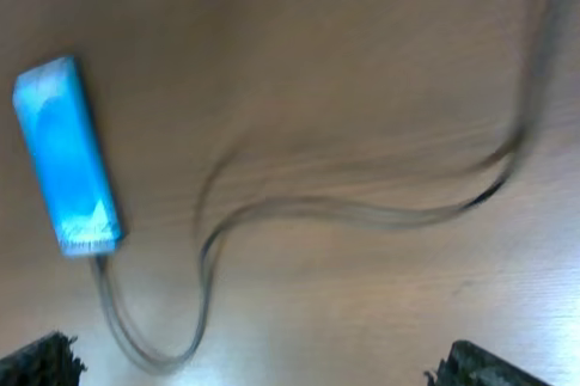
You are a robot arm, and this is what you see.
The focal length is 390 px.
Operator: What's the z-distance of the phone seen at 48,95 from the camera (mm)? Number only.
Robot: 327
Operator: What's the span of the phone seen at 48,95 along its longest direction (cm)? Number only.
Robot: 17.1
